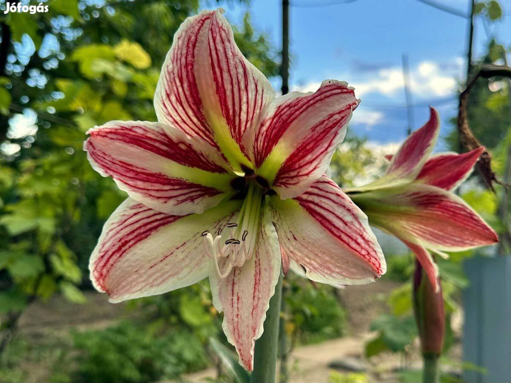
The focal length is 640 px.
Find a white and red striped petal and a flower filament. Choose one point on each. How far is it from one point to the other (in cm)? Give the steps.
White and red striped petal: pixel (249, 293), depth ≈ 33.0 cm
Flower filament: pixel (235, 236), depth ≈ 34.7 cm
Difference in the image plane ≈ 2.9 cm
Depth difference = 34.7 - 33.0 = 1.7 cm
Total distance = sqrt(difference in the image plane^2 + depth difference^2) = sqrt(2.9^2 + 1.7^2) = 3.4 cm
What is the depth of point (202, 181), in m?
0.358
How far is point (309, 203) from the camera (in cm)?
33.5
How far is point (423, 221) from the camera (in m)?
0.358
